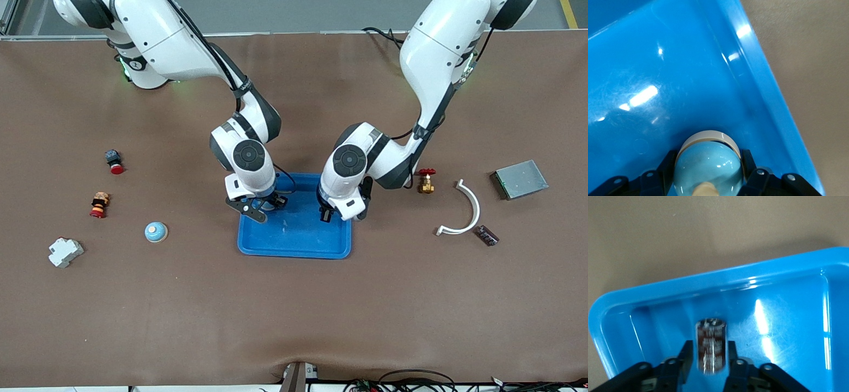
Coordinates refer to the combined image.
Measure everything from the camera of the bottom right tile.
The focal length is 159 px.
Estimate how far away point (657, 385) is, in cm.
8.6
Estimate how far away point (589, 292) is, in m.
0.172
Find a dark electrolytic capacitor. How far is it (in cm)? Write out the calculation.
Location: (711, 345)
Edges: (697, 346), (725, 346)
Span in the image = 725 − 697 = 28 px
Real span ≈ 2.5 cm
Depth = focal length × real span ÷ span in the image = 159 × 2.5 ÷ 28 = 14.2 cm
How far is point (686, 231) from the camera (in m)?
0.154
